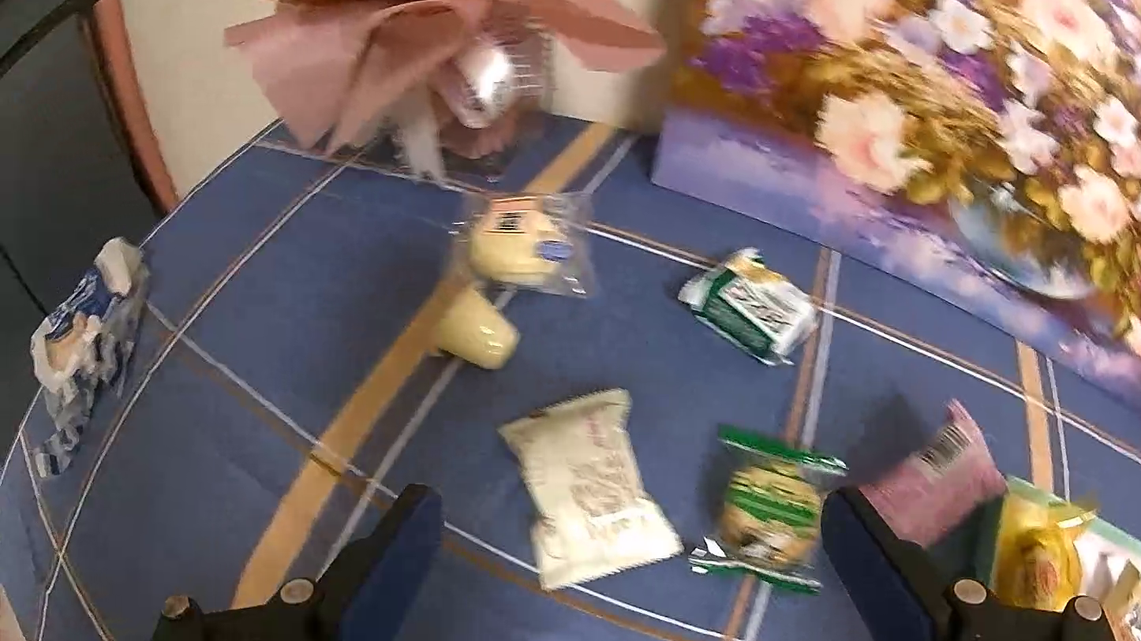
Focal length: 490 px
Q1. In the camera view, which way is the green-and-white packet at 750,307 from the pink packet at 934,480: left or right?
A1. Left.

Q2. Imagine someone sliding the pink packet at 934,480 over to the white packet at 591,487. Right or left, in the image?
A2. Left.

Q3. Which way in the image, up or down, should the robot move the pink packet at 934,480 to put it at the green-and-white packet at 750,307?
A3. Up.

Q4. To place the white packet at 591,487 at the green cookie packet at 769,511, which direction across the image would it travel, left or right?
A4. Right.

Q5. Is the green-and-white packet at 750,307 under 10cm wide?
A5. Yes.

